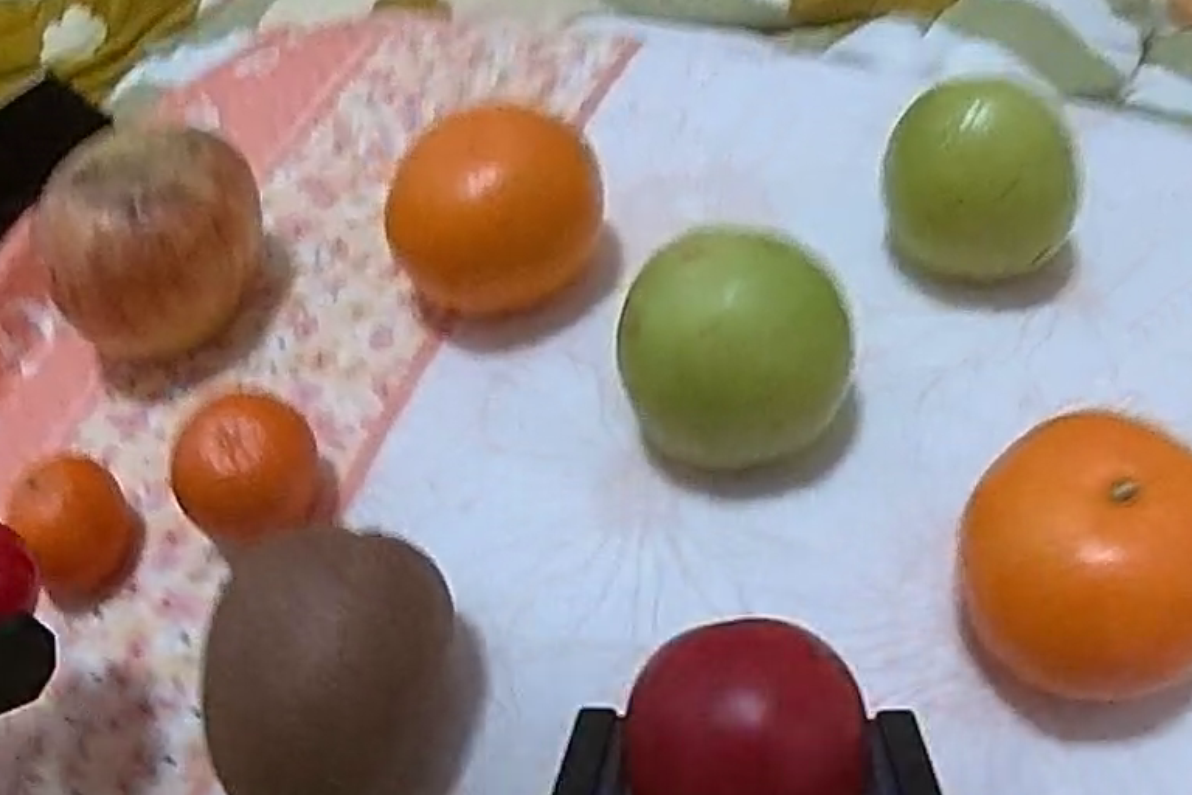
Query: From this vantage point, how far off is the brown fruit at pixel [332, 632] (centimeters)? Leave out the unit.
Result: 15.8
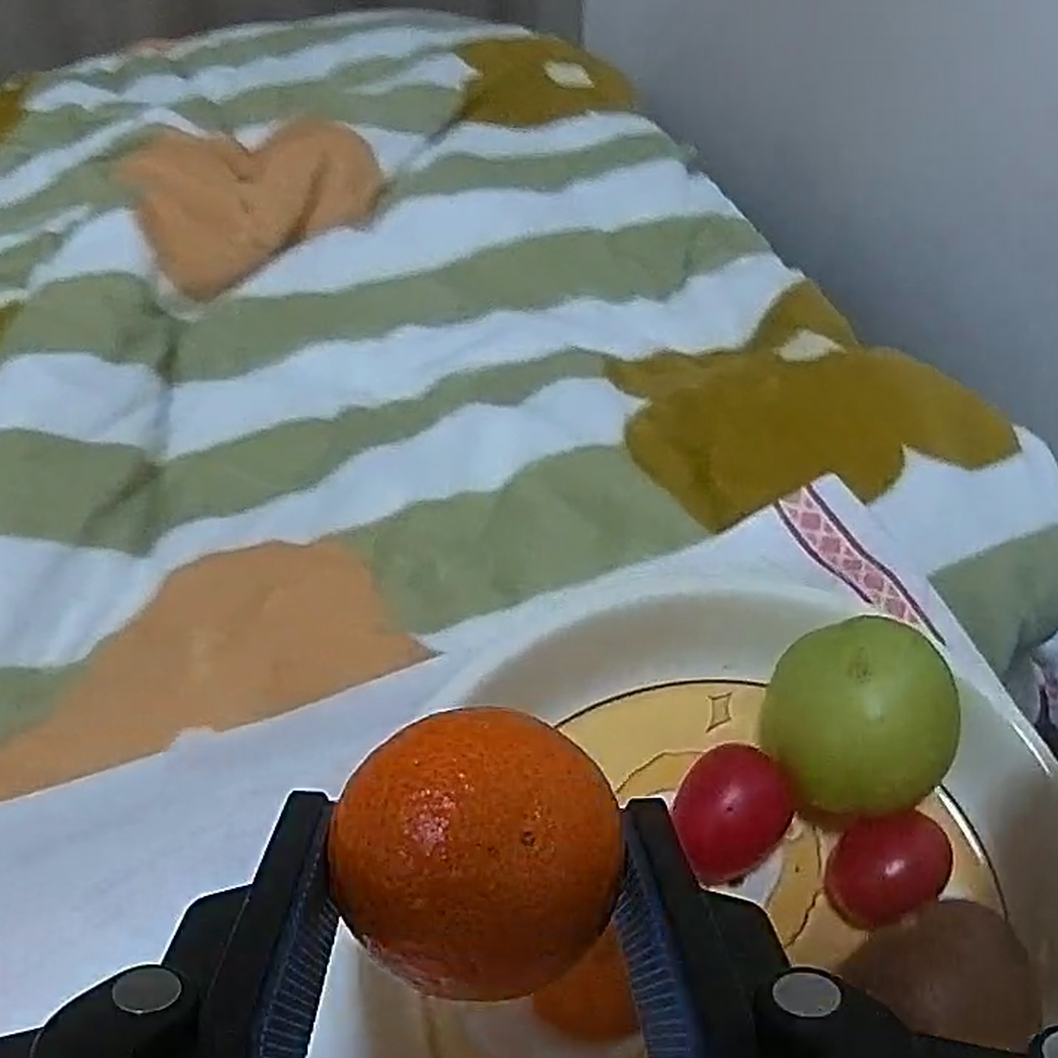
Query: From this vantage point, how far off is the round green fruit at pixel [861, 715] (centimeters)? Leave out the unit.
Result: 20.1
